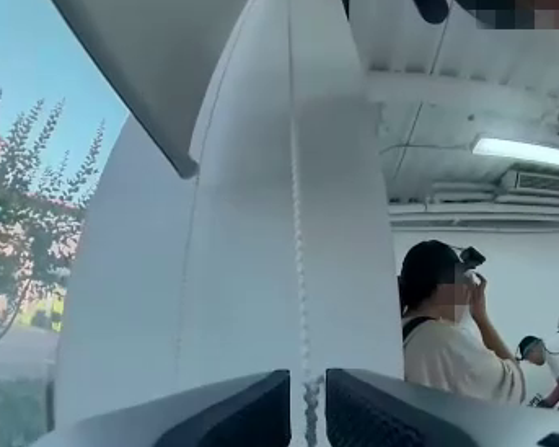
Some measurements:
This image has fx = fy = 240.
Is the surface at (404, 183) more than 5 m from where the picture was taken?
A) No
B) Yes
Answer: A
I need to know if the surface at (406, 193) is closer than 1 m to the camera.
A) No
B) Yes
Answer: A
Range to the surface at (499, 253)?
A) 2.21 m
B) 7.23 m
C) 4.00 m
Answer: A
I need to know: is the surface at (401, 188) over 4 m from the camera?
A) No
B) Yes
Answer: A
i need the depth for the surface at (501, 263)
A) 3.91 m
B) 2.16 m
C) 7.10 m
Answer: B
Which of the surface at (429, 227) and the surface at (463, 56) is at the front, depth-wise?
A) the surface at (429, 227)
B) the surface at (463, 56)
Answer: B
